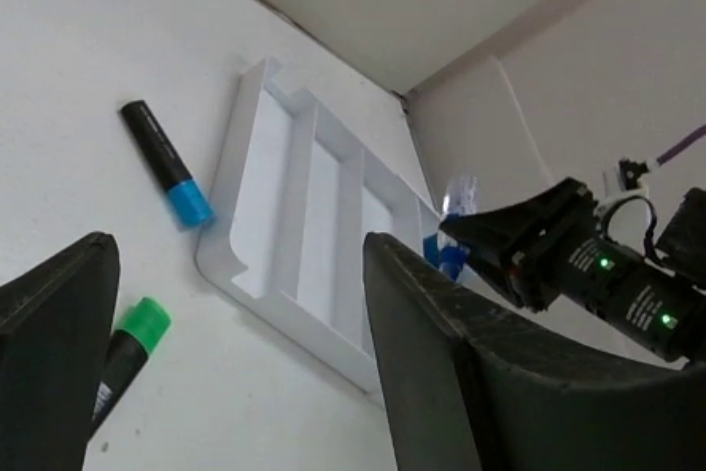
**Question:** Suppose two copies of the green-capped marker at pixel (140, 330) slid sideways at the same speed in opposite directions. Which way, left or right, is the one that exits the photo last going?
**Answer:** Right.

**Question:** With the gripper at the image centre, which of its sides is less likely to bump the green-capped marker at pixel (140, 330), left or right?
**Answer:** Right.

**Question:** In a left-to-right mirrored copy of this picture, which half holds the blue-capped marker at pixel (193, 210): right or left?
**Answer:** Right.

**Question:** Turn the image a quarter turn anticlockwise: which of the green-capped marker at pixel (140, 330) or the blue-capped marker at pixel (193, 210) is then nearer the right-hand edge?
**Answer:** The green-capped marker.

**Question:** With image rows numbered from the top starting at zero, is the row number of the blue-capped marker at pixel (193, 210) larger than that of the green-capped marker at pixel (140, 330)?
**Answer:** No.

